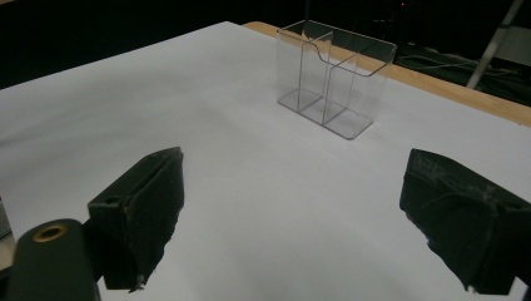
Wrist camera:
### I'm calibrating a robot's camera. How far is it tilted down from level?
43°

